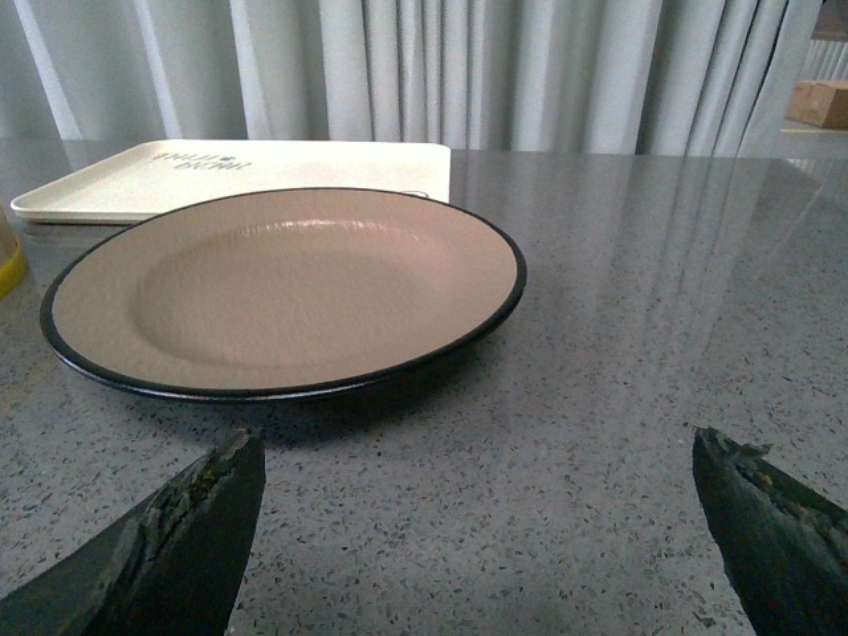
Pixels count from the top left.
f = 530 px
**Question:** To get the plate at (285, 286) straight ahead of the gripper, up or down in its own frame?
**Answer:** The gripper should go down.

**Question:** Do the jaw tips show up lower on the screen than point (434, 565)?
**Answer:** No.

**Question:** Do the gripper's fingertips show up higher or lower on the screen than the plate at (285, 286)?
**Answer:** The gripper's fingertips are lower in the photo.

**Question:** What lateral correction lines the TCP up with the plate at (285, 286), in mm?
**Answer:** About 89 mm left, I think.

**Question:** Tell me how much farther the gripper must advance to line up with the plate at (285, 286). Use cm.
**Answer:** Estimated 19.8 cm.

